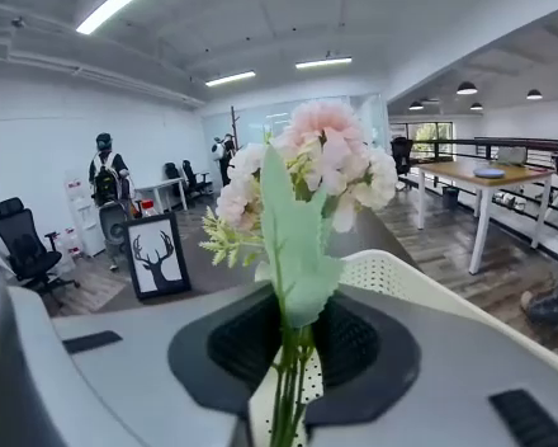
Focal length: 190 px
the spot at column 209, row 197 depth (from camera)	529 cm
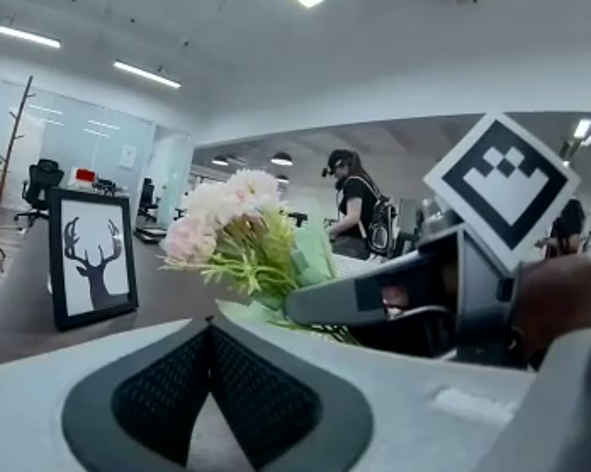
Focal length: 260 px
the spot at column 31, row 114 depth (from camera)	251 cm
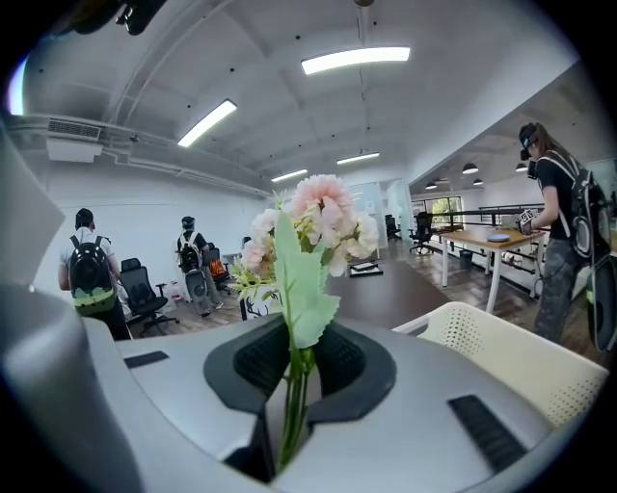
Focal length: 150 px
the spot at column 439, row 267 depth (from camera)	226 cm
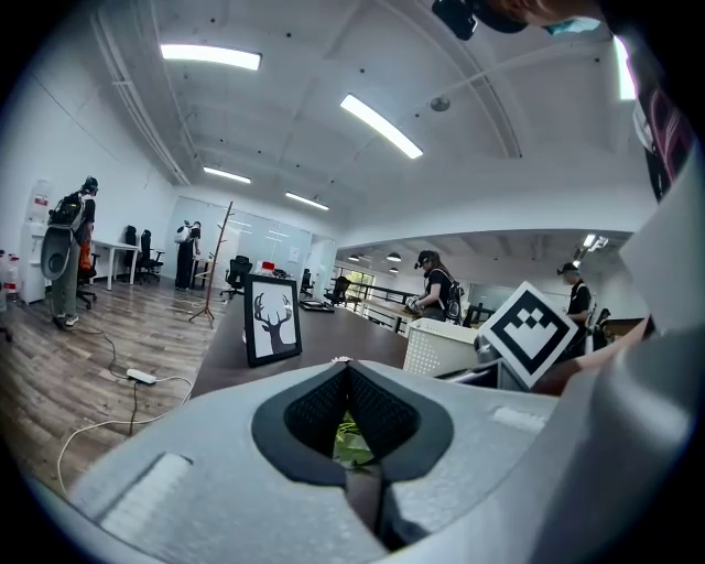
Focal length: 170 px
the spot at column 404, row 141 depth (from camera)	166 cm
